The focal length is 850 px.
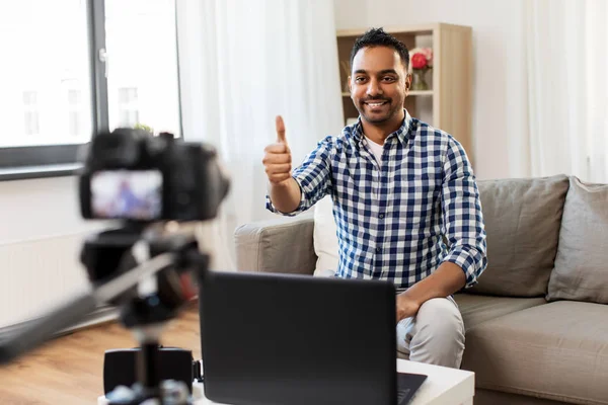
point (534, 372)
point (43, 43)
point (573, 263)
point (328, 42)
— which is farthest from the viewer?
point (328, 42)

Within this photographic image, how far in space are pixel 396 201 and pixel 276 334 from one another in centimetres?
87

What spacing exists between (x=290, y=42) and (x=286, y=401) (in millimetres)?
2958

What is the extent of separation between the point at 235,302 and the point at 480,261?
878 millimetres

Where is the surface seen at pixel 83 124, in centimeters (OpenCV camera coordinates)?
(-98, -35, 380)

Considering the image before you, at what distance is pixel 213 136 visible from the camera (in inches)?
156

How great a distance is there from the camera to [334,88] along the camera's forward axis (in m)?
4.35

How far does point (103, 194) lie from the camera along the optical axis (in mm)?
623

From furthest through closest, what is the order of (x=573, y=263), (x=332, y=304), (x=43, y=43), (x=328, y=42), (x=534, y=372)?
(x=328, y=42) > (x=43, y=43) > (x=573, y=263) > (x=534, y=372) > (x=332, y=304)

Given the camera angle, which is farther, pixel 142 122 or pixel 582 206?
pixel 142 122

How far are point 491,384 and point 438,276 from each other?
329 millimetres

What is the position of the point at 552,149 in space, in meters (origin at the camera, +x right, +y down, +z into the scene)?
(1.12, -0.24, 3.84)

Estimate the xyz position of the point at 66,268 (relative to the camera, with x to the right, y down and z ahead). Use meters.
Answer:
(-0.98, 0.27, 3.51)

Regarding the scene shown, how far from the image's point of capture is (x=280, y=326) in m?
1.47

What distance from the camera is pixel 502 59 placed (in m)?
4.14

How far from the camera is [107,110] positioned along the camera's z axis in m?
3.79

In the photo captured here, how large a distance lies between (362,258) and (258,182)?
192 centimetres

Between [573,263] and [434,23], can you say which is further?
[434,23]

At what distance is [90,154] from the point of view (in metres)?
0.63

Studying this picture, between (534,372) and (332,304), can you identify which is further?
(534,372)

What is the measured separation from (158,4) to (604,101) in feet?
6.76

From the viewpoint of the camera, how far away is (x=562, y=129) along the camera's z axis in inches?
150

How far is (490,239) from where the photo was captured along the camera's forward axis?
2.63m
